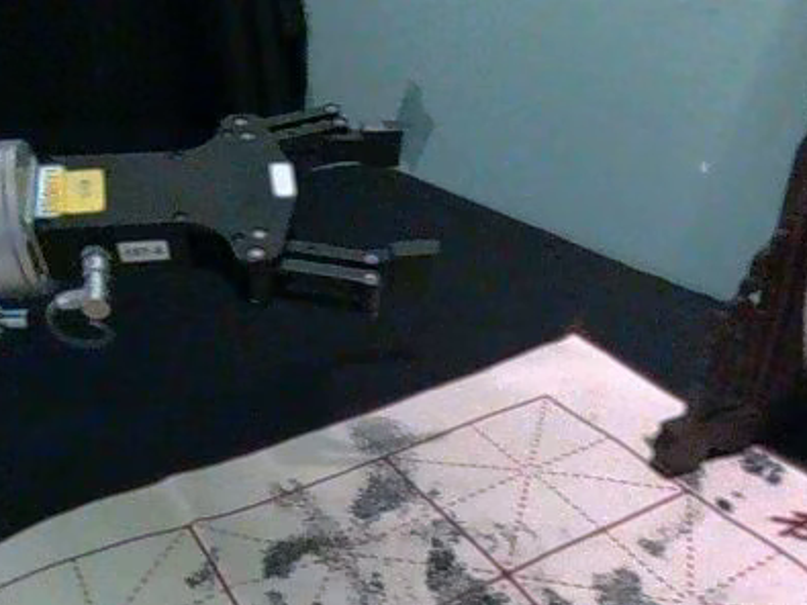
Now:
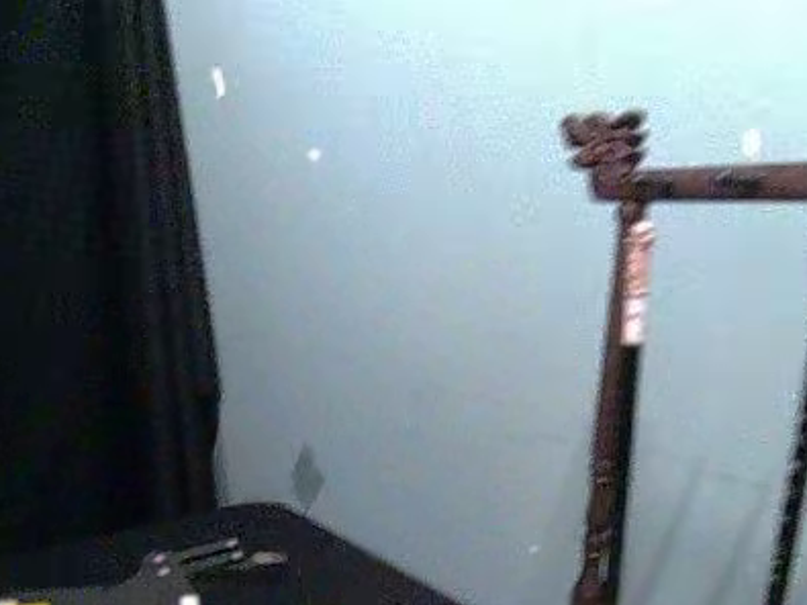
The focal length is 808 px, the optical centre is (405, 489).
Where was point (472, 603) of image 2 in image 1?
[618, 252]
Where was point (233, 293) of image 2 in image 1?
out of view
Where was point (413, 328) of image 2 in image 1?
out of view
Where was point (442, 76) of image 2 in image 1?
out of view
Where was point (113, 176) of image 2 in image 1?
out of view
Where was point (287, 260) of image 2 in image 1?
out of view
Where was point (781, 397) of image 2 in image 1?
out of view
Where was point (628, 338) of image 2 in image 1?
out of view
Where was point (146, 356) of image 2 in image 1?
out of view
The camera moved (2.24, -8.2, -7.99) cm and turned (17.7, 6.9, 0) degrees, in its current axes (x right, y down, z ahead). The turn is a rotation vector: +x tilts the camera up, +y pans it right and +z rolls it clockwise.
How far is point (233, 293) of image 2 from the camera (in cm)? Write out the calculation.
Match in image 1: out of view, so can't triangulate
Depth by eye ≈ 92.2 cm
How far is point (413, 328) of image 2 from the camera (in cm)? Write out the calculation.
Match in image 1: out of view, so can't triangulate
Depth by eye ≈ 67.9 cm
